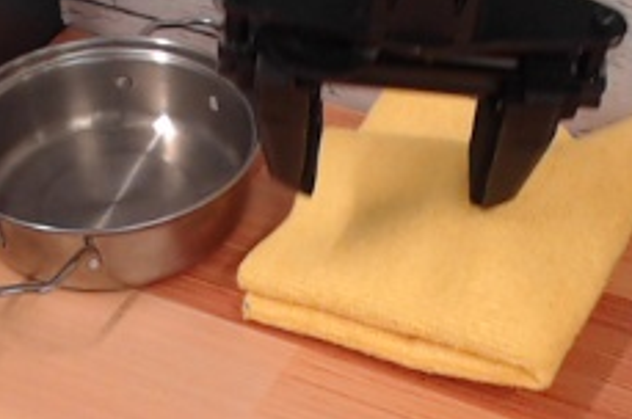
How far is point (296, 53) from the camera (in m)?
0.427
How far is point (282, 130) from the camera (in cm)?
44.3
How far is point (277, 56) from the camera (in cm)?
42.6
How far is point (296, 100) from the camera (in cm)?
43.2
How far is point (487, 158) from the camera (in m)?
0.467
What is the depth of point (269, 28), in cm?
42.6
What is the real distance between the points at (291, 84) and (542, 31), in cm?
6.4
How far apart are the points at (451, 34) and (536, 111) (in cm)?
3.4
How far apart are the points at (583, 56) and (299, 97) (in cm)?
7.4
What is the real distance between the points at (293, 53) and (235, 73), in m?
0.019
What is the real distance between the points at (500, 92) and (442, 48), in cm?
3.2
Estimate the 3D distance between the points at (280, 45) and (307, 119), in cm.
2.2
